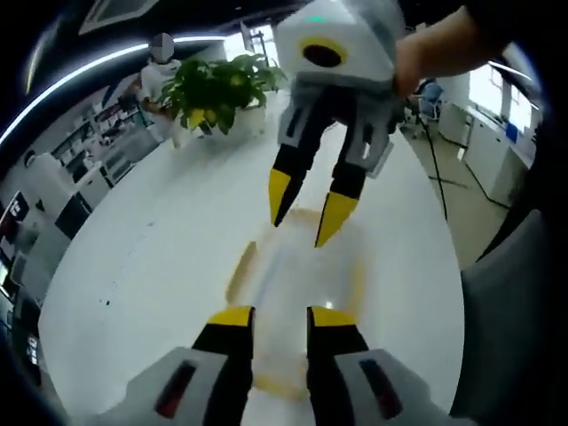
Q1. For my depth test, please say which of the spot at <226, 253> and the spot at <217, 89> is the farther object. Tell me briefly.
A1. The spot at <217, 89> is deeper.

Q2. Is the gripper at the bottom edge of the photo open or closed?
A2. It's open.

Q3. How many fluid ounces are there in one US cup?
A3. 8 fluid ounces

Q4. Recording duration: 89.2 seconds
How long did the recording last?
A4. The recording lasted 89.2 seconds.

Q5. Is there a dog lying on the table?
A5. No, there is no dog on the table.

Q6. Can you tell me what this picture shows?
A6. A wide-angle view of an office shows a white table with a clear container that has yellowish edges, leafy green plants, and grippers with yellow-tipped black fingers, one of them held by a person.

